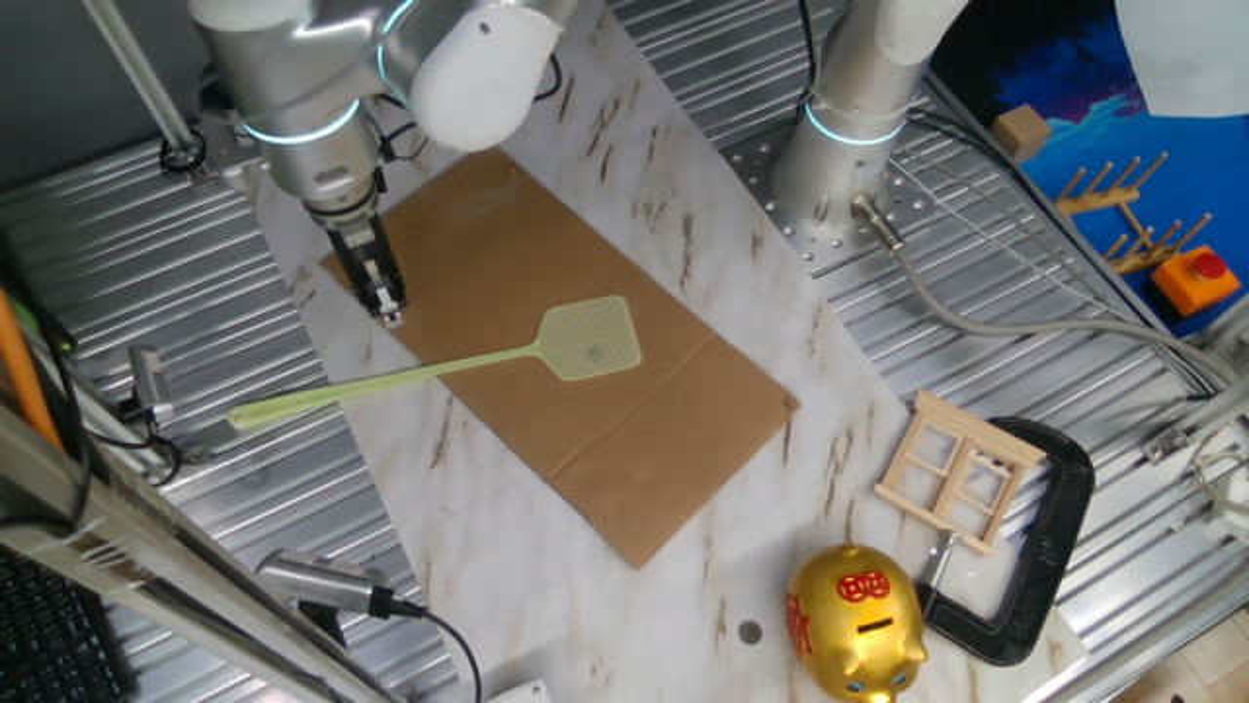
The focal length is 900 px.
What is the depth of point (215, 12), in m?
0.640
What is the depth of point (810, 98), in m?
1.078
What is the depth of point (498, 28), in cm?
63.8
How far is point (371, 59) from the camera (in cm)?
69.5
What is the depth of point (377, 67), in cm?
70.1
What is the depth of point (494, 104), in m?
0.676
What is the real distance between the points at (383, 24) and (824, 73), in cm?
54.6
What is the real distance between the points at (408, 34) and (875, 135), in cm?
61.1
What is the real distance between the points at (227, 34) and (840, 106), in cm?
66.3
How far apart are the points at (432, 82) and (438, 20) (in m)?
0.046
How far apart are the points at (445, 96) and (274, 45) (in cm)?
13.8
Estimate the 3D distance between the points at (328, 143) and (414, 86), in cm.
14.1
